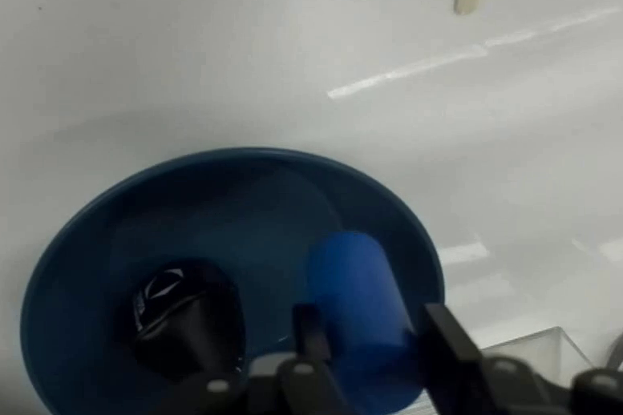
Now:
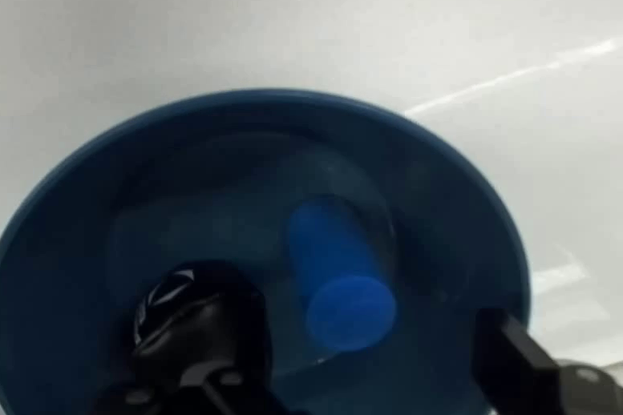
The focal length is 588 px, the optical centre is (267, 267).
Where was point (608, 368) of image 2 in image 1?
[510, 341]
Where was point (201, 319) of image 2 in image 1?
[192, 311]
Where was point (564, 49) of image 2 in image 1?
[476, 97]
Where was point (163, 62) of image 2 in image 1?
[160, 101]
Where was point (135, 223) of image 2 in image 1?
[131, 229]
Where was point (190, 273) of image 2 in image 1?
[179, 272]
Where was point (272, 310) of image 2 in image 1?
[241, 298]
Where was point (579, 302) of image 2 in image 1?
[487, 290]
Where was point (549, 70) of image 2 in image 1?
[465, 113]
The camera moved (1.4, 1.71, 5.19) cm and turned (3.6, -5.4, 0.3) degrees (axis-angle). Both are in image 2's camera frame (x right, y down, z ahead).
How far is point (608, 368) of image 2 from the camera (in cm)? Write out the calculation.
In image 1: (510, 341)
Lens distortion: small
With the camera's turn undone = (510, 341) rotated by (-3.6, 5.4, -0.3) degrees = (581, 382)
Shift in x = 581 - 608 = -27 px
Pixels from centre = 581 - 267 = 314 px
Depth = (focal length * move right - pixels from centre * move ahead) / shift = (588 * 1.4 - 314 * 5.19) / (-27) = (823.2 - 1629.66) / (-27) = -806.46 / (-27) = 29.9 cm
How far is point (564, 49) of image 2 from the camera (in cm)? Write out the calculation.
In image 1: (476, 97)
Lens distortion: small
With the camera's turn undone = (476, 97) rotated by (-3.6, 5.4, -0.3) degrees = (536, 129)
Shift in y = 129 - 49 = 80 px
Pixels from centre = 129 - 267 = -138 px
Depth = (focal length * move down - pixels from centre * move ahead) / shift = (588 * 1.71 - (-138) * 5.19) / 80 = (1005.48 - (-716.22)) / 80 = 1721.7 / 80 = 21.5 cm
